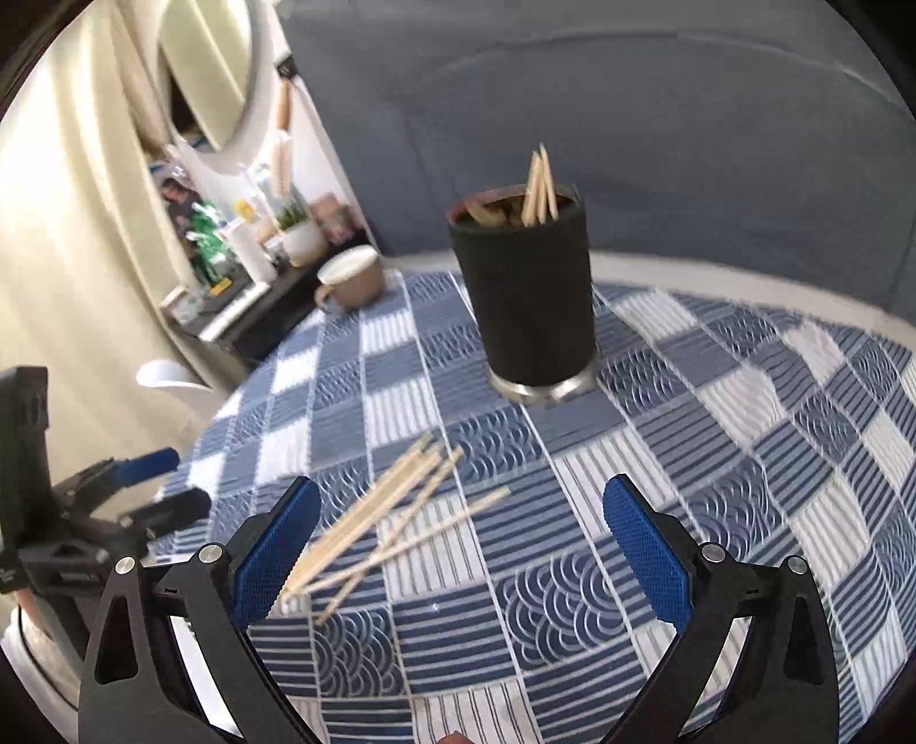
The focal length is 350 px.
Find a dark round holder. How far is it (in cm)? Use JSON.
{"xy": [526, 277], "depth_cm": 23.2}
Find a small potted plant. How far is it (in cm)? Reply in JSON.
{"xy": [303, 241], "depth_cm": 58.3}
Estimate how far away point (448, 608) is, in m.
0.206
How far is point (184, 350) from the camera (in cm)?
86.1
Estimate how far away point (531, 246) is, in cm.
21.4
